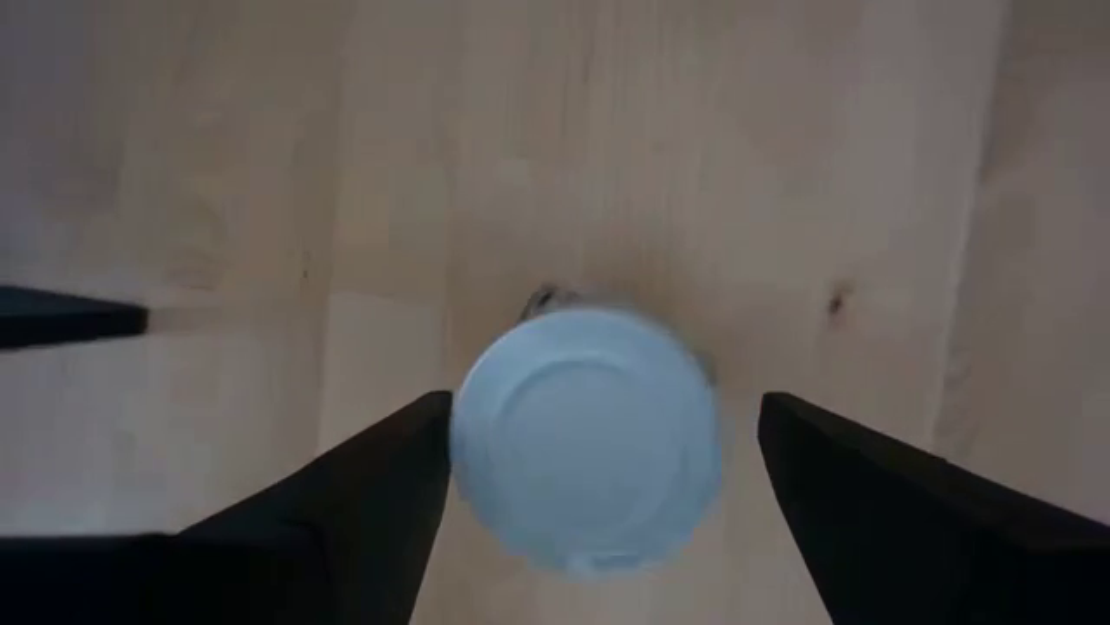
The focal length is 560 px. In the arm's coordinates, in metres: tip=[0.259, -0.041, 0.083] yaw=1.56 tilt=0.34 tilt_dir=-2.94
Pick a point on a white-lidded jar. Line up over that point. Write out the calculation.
White-lidded jar: at (587, 440)
Going straight down, the gripper lands at: (610, 415)
Offset right in the image ≈ -0.004 m
Offset up in the image ≈ -0.001 m
Image right, in the arm's axes = (cos(yaw), sin(yaw)) = (cos(1.56), sin(1.56)) = (0.011, 1.000)
Image up, in the arm's axes = (-sin(yaw), cos(yaw)) = (-1.000, 0.011)
Move = offset right * image right + offset up * image up = -0.004 * (0.011, 1.000) + (-0.001) * (-1.000, 0.011) = (0.001, -0.004) m
Goal = tip + move = (0.259, -0.041) + (0.001, -0.004) = (0.260, -0.045) m
Distance to move = sqrt(0.001^2 + (-0.004)^2) = 0.004 m
Lined up before the move (within 0.02 m)? 0.004 < 0.02, so yes
